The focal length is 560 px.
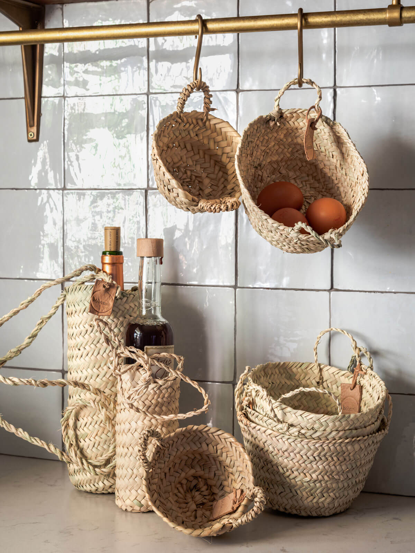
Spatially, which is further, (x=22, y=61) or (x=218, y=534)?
(x=22, y=61)

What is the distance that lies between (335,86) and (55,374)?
2.53 feet

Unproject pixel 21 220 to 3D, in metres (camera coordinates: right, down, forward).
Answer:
(-0.39, -0.12, 1.16)

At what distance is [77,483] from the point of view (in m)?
0.99

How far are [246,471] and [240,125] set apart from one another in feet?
1.96

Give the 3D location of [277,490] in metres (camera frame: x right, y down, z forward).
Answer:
(0.11, 0.33, 0.86)

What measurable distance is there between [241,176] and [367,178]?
186 mm

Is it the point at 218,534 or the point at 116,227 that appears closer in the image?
the point at 218,534

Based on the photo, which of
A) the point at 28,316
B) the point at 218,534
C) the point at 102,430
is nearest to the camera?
the point at 218,534

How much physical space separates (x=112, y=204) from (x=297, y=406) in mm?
522

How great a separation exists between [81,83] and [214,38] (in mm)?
279

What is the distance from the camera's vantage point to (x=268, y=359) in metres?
1.04

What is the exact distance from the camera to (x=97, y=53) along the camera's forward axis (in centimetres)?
110

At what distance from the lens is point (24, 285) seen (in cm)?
116

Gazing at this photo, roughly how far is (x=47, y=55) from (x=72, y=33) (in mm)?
221

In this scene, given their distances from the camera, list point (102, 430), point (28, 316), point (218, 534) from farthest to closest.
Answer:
point (28, 316) → point (102, 430) → point (218, 534)

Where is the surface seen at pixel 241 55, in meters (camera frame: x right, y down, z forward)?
(0.06, -0.40, 1.02)

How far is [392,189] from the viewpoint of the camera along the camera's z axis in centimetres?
97

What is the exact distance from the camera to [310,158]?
0.85 meters

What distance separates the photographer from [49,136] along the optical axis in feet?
3.73

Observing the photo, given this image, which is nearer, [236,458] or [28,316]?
[236,458]

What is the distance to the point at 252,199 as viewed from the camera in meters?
0.85

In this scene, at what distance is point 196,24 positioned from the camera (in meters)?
0.88
